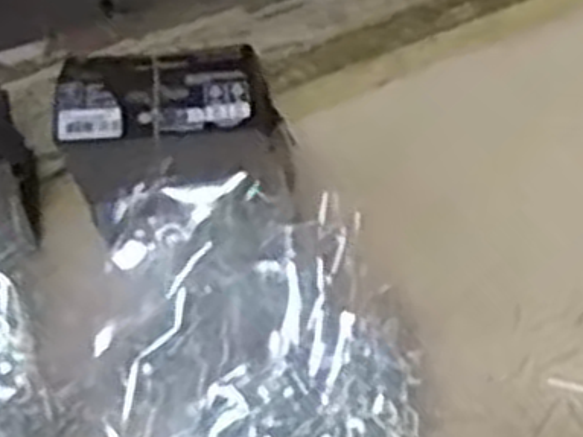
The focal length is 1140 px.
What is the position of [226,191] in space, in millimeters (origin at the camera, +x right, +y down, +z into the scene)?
(-31, -14, 560)

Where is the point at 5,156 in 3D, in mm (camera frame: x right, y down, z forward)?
(-139, -31, 571)

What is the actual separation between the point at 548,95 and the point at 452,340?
200 mm

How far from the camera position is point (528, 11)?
0.740 meters

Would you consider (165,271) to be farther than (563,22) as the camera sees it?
No

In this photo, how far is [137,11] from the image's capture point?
2.423ft

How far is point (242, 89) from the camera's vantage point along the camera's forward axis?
1.873 ft

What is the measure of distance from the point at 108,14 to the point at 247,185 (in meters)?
0.231

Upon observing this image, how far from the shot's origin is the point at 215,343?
1.712 ft

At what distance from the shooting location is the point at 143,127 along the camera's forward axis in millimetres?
566

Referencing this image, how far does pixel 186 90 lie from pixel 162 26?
17.5 cm

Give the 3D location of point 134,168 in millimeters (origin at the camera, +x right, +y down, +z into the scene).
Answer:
(-76, -25, 564)

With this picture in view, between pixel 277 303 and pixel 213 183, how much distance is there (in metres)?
0.073

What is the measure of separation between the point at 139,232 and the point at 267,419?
118mm

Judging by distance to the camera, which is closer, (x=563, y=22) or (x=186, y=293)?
(x=186, y=293)

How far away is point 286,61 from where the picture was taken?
70.4 centimetres

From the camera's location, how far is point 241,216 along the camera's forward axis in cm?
55.2

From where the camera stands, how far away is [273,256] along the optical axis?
0.541 metres

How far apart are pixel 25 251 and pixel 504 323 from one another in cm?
23.5

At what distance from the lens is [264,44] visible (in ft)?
2.352
